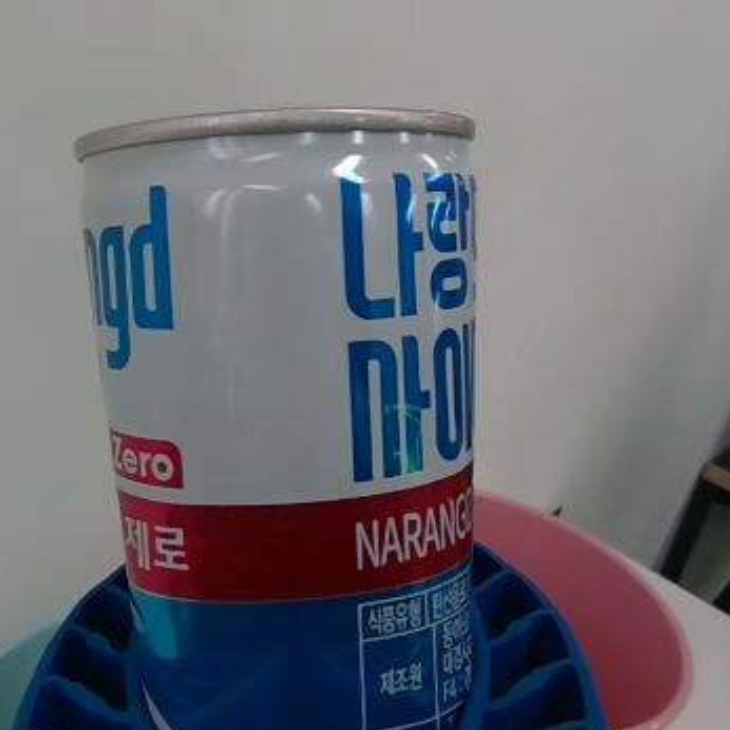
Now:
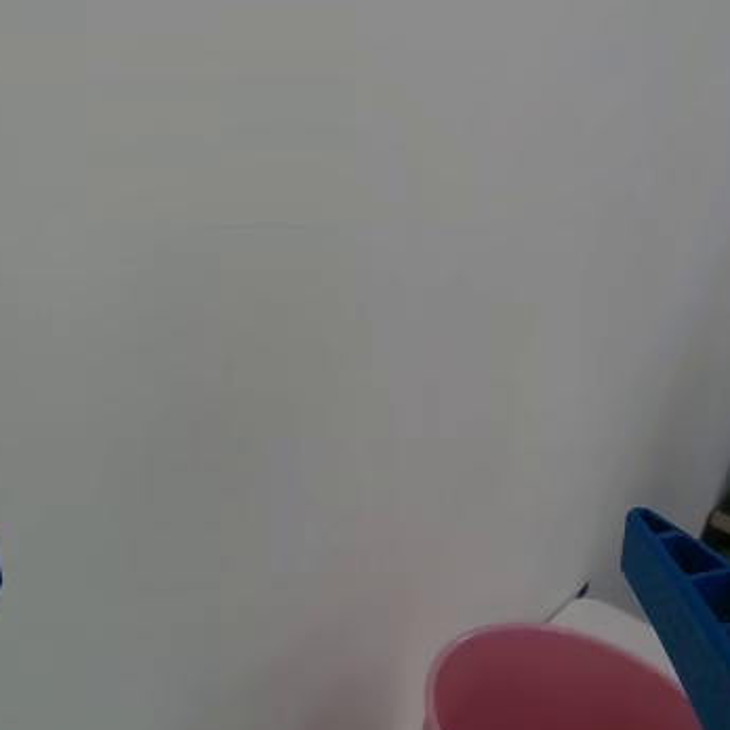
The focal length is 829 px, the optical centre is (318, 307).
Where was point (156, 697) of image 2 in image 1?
[14, 517]
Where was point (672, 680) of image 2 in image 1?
[612, 554]
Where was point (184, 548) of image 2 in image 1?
[44, 341]
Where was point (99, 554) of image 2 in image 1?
out of view
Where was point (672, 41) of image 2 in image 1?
out of view
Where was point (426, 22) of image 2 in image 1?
out of view
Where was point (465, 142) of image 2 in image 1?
out of view
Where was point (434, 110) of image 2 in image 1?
out of view
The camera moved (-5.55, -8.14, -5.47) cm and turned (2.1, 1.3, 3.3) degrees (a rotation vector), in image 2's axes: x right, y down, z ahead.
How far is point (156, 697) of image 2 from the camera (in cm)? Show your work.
Same point in image 1: (14, 517)
Lens distortion: small
Corrected for the turn = (14, 517) rotated by (-2.1, -1.3, -3.3) degrees = (3, 570)
Parallax in x = 3 − 156 = -153 px
Pixels from centre = 3 − 318 = -315 px
Depth = (focal length × move right − pixels from centre × move ahead) / parallax = (829 × (-5.55) − (-315) × (-5.47)) / (-153) = (-4600.95 − 1723.05) / (-153) = -6324 / (-153) = 41.3 cm
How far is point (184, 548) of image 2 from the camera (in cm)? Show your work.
Same point in image 1: (44, 341)
Lens distortion: small
Corrected for the turn = (44, 341) rotated by (-2.1, -1.3, -3.3) degrees = (26, 388)
Parallax in y = 388 − 548 = -160 px
Pixels from centre = 388 − 307 = 81 px
Depth = (focal length × move down − pixels from centre × move ahead) / parallax = (829 × (-8.14) − 81 × (-5.47)) / (-160) = (-6748.06 − (-443.07)) / (-160) = -6304.99 / (-160) = 39.4 cm
